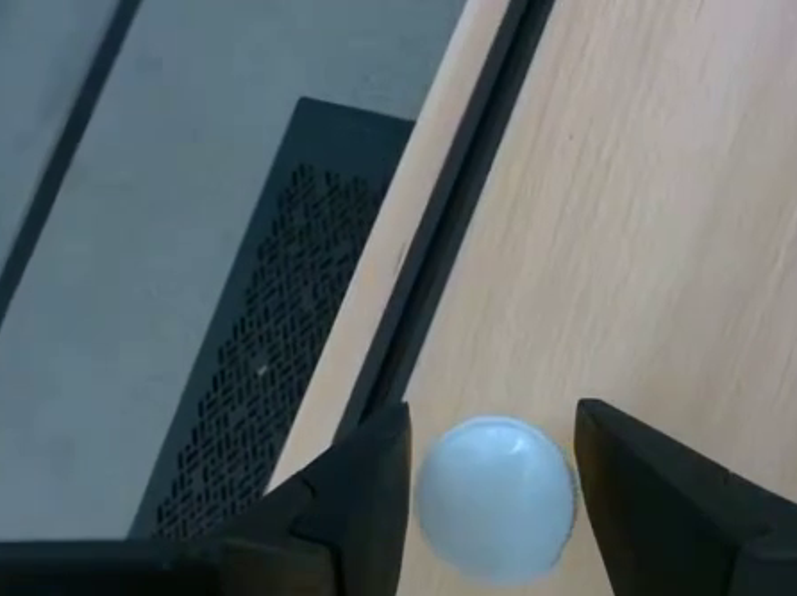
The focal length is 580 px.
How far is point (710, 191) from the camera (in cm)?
15.1
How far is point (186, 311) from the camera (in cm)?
128.9
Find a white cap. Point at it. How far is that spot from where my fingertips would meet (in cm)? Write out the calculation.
Where the fingertips would meet: at (493, 428), depth ≈ 11.0 cm
White cap: at (495, 480), depth ≈ 9.0 cm
Ahead = object depth - fingertip depth = 9.0 - 11.0 = -2.0 cm
Right of the fingertips ≈ -0.1 cm
Down from the fingertips ≈ 0.5 cm
Straight-line distance = √(ahead² + right² + down²) = √((-2.0)² + (-0.1)² + 0.5²) = 2.1 cm
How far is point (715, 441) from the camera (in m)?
0.141
